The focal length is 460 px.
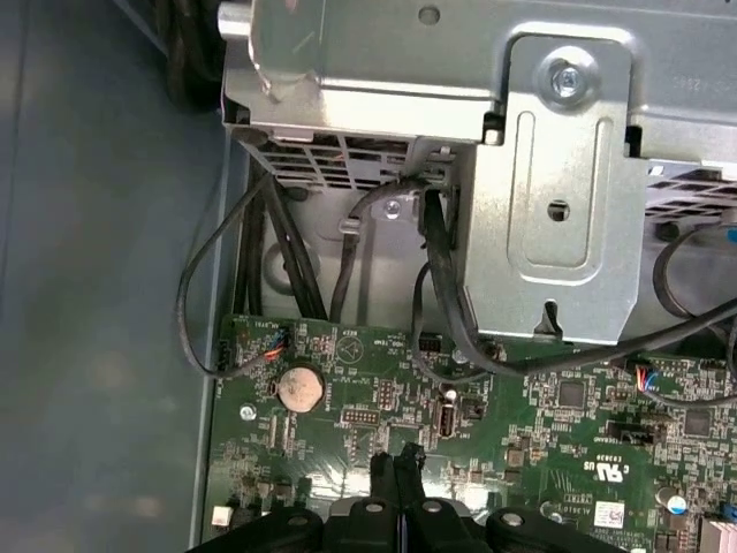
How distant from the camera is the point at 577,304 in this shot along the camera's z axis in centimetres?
12.6

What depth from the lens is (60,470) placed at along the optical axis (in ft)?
0.371

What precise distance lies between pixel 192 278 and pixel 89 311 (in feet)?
0.204

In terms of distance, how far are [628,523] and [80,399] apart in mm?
229

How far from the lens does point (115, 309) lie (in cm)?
13.1

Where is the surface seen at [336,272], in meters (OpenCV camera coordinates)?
(-0.015, -0.005, 0.228)

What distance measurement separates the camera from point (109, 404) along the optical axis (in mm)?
132

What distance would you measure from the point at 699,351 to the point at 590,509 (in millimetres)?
92

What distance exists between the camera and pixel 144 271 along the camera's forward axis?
5.72 inches

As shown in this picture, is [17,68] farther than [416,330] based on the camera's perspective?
No

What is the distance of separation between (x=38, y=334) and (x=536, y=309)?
12.4 centimetres

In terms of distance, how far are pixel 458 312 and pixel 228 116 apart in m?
0.090

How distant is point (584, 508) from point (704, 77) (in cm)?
18.1

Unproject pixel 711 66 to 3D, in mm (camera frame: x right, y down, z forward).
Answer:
(96, -60, 126)

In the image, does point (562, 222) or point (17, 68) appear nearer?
point (17, 68)

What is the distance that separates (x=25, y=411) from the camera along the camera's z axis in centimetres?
10.0

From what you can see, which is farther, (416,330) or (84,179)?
(416,330)

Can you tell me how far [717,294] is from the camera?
0.221 meters

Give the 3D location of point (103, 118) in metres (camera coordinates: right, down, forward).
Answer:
(-0.069, -0.043, 0.118)

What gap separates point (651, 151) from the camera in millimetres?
129

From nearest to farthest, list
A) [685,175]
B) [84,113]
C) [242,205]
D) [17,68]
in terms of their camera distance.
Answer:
[17,68] → [84,113] → [685,175] → [242,205]

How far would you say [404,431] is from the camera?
0.210 metres

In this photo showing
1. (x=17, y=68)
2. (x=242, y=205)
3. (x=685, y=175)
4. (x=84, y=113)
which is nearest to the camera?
(x=17, y=68)
